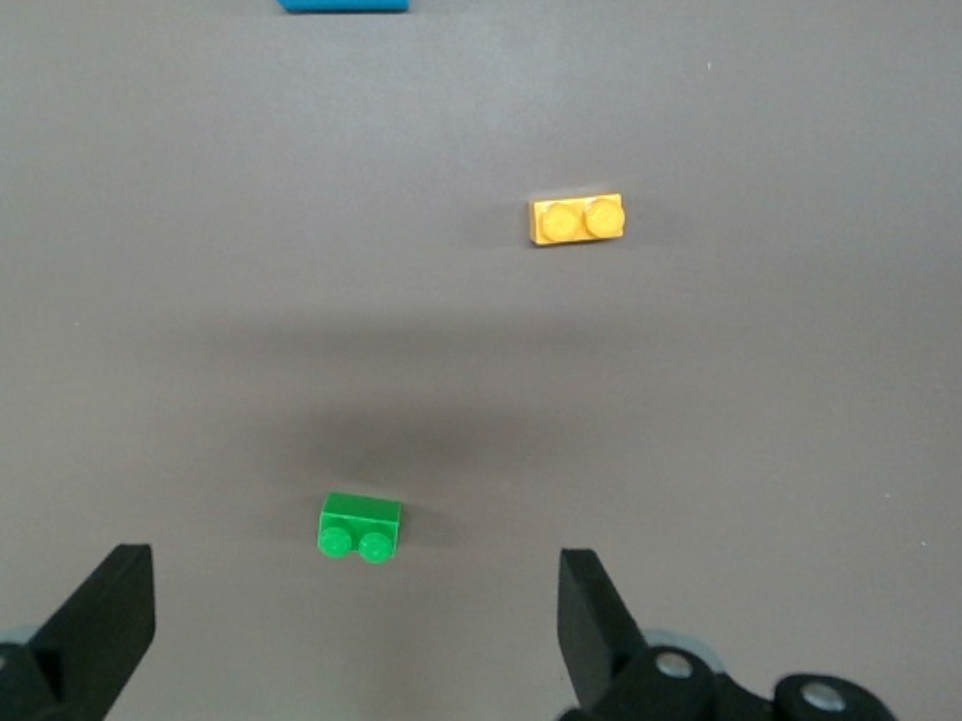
<question>will need to grip the yellow block, how wide is it
Roughly is fine.</question>
<answer>I'd put it at 0.03 metres.</answer>
<question>Length of the yellow block? Roughly is fine.</question>
<answer>0.06 metres end to end.</answer>
